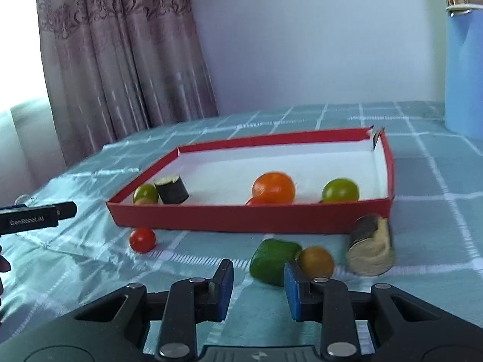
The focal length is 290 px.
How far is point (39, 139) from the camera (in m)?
0.898
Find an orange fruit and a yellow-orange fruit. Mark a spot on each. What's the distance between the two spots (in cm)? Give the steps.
Orange fruit: pixel (273, 187), depth ≈ 27.6 cm
Yellow-orange fruit: pixel (316, 262), depth ≈ 18.5 cm
Gap in the image plane ≈ 5.8 cm
Depth gap = 27.6 - 18.5 = 9.1 cm
Distance = sqrt(gap in the image plane^2 + depth gap^2) = sqrt(5.8^2 + 9.1^2) = 10.8 cm
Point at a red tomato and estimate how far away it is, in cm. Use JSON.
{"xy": [142, 239], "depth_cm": 26.0}
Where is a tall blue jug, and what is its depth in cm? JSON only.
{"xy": [480, 73], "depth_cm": 31.7}
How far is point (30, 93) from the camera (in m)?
0.824
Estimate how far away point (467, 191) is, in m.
0.247
